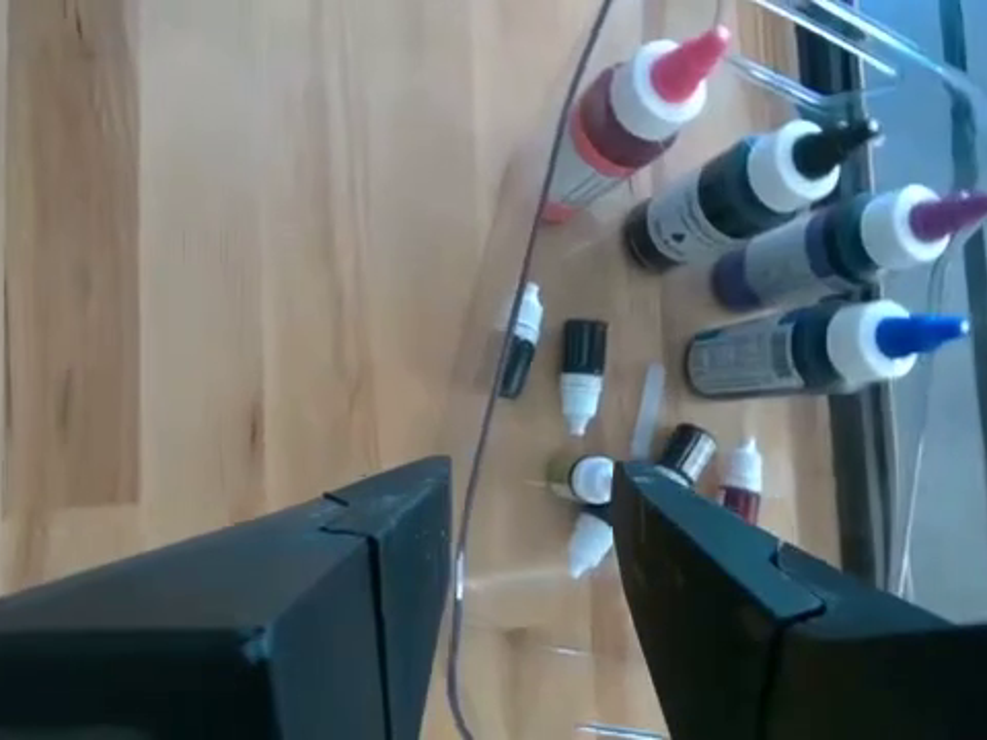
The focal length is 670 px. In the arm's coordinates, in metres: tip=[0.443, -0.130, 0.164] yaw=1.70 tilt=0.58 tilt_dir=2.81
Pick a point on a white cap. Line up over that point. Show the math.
White cap: pixel (864, 366)
Going straight down, the gripper lands at: (387, 478)
Gap right in the picture ~ 0.149 m
Gap up in the picture ~ 0.039 m
Picture right, in the arm's axes = (cos(yaw), sin(yaw)) = (cos(1.70), sin(1.70)) = (-0.129, 0.992)
Picture up, in the arm's axes = (-sin(yaw), cos(yaw)) = (-0.992, -0.129)
Move = gap right * picture right + gap up * picture up = 0.149 * (-0.129, 0.992) + 0.039 * (-0.992, -0.129) = (-0.058, 0.143) m
New position = tip + move = (0.443, -0.130) + (-0.058, 0.143) = (0.385, 0.013) m
Length of the move = sqrt((-0.058)**2 + 0.143**2) = 0.154 m
Lined up before moving (within 0.02 m)? 0.154 >= 0.02, so no
